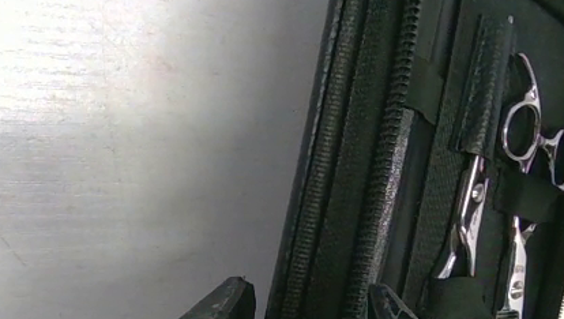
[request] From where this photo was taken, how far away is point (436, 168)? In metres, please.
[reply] The camera is 0.22 m from point (436, 168).
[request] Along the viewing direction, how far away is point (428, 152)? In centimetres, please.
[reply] Its depth is about 22 cm.
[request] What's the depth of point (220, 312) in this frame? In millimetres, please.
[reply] It's 115 mm away.
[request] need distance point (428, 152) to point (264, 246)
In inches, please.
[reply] It comes to 3 in.
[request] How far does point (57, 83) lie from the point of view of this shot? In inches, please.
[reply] Somewhere near 6 in.
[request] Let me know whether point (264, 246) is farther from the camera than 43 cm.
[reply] no
